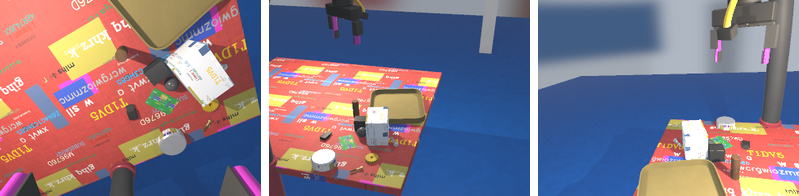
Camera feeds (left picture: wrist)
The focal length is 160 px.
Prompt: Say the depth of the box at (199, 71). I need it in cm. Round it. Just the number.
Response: 32

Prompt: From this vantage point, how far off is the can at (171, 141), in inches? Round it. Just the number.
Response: 19

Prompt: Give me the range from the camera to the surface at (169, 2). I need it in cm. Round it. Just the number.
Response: 35

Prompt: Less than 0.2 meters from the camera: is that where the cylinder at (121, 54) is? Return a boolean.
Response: False

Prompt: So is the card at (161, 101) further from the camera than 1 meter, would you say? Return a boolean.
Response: False

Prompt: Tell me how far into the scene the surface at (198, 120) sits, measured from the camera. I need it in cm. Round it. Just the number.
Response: 48

